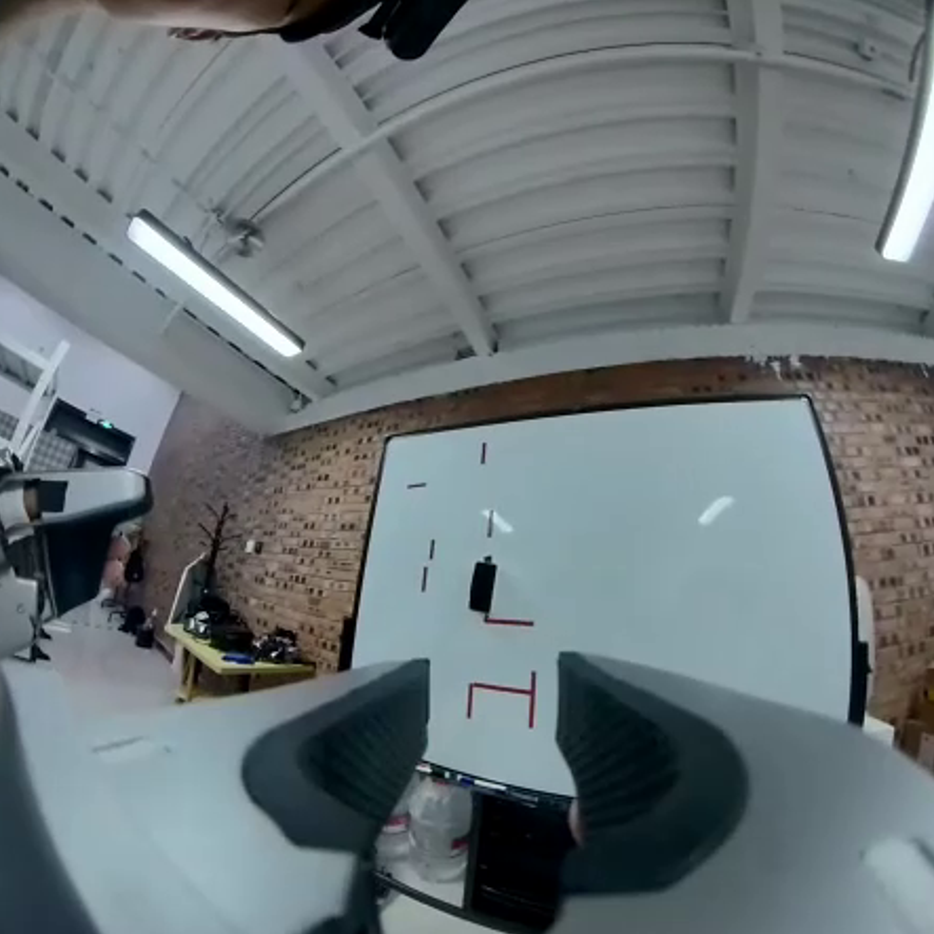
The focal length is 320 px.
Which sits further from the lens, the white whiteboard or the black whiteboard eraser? black whiteboard eraser
